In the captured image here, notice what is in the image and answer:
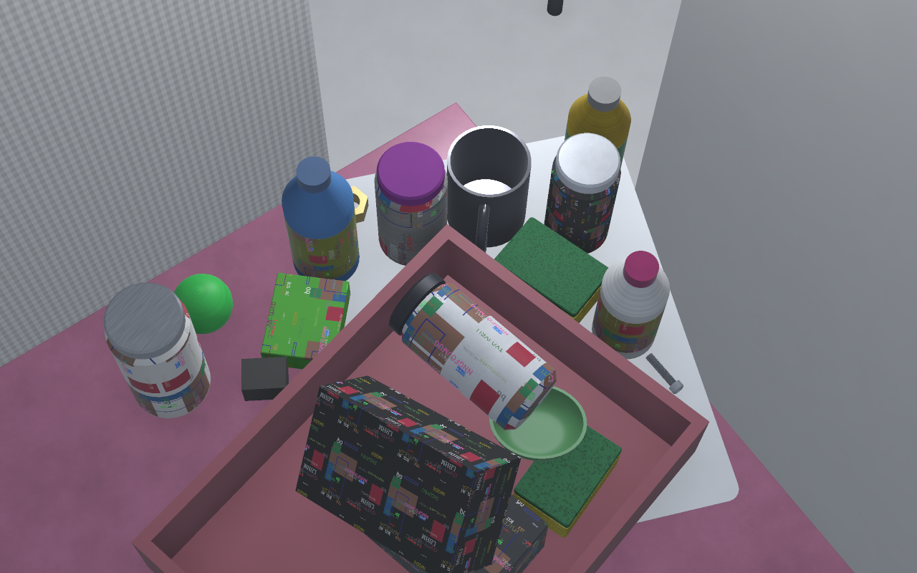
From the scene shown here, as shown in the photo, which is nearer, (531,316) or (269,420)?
(269,420)

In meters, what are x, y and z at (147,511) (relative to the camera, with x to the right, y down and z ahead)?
(-0.277, 0.201, 1.233)

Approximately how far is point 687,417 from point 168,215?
947 mm

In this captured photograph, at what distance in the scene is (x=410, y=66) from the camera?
2.47 meters

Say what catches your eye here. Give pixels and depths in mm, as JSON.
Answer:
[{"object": "bowl", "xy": [546, 429], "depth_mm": 1227}, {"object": "bottle", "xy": [631, 304], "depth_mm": 1219}]

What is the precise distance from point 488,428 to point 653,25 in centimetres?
142.6

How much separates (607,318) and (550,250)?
9.9 centimetres

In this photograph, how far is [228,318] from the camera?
1296 millimetres

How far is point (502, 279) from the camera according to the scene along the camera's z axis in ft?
4.13

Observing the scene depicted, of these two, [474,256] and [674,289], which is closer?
[474,256]

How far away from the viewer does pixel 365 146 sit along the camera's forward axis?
2.39 m

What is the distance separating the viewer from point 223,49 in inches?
66.64

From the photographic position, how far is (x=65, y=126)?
162.2 centimetres

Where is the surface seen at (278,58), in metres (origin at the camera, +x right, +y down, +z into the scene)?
(-0.231, -0.293, 1.776)

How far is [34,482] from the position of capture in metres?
1.24

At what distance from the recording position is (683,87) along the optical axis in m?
1.71

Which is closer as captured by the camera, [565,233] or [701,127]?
[565,233]

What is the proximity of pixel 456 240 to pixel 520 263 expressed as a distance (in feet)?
0.23
